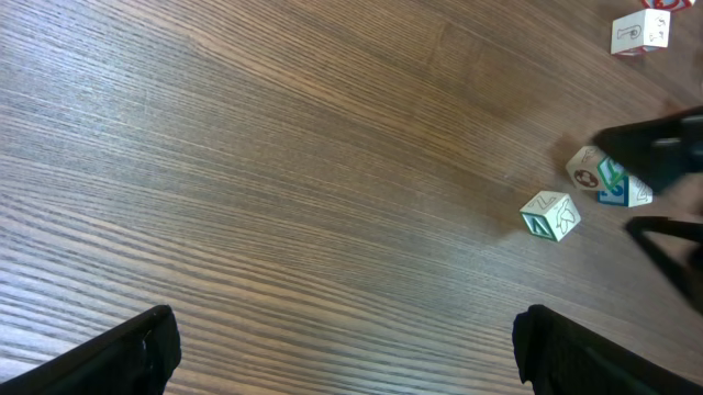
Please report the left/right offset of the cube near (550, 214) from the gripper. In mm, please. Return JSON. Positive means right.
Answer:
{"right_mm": 163}
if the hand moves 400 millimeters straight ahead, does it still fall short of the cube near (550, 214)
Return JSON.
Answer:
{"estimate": false}
